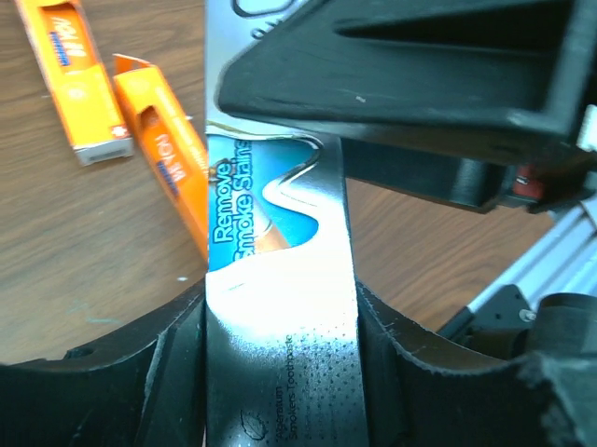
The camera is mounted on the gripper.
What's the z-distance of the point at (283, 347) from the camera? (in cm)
roughly 11 cm
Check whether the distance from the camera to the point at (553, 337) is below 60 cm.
yes
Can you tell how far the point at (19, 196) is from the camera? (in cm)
roughly 25 cm
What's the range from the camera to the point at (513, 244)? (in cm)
roughly 43 cm
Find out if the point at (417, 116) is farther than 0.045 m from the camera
yes
